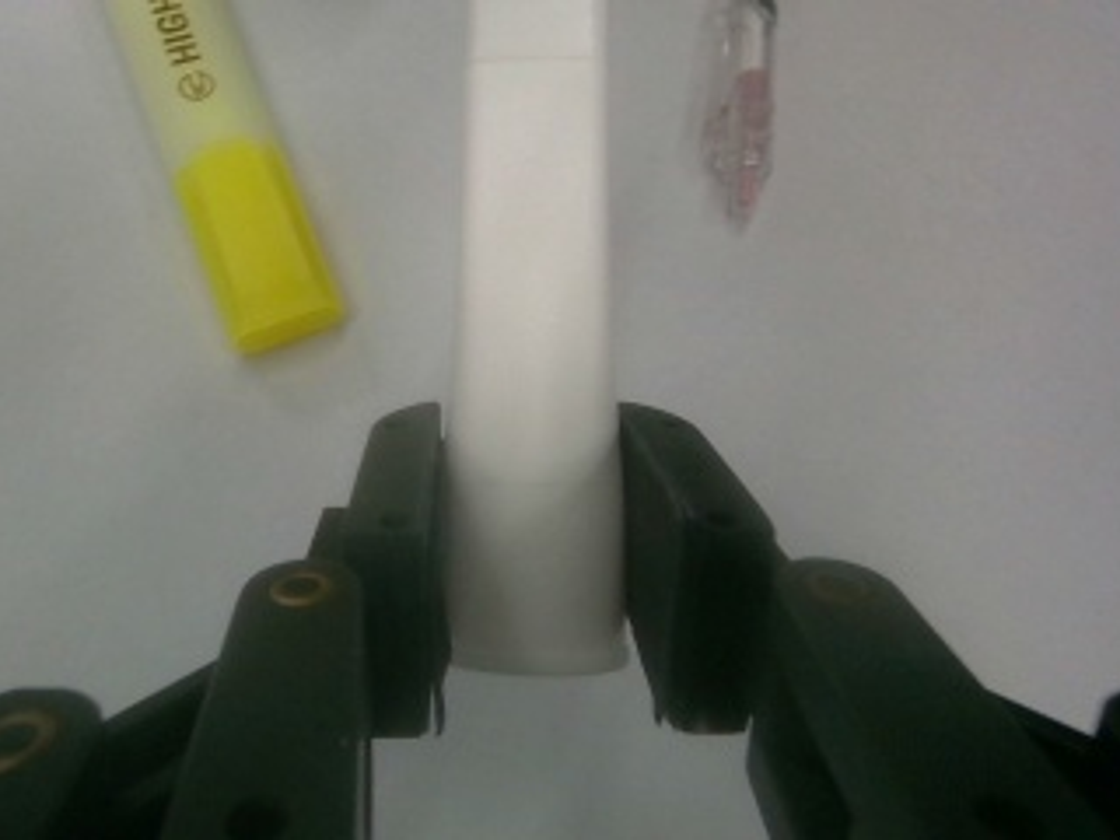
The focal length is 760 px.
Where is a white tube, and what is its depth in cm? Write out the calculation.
Pixel: (533, 456)
Endpoints: (458, 338), (608, 333)
Span in the image = √((608 − 458)² + (338 − 333)²) = 150 px
Physical span ≈ 1.7 cm
Distance = focal length × physical span ÷ span in the image = 760 × 1.7 ÷ 150 = 8.6 cm
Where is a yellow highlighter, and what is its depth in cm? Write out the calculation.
Pixel: (271, 285)
Endpoints: (178, 179), (276, 142)
Span in the image = √((276 − 178)² + (179 − 142)²) = 105 px
Physical span ≈ 2.2 cm
Distance = focal length × physical span ÷ span in the image = 760 × 2.2 ÷ 105 = 15.9 cm
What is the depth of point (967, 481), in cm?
17.4
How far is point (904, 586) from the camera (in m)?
0.17
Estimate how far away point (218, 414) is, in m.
0.16
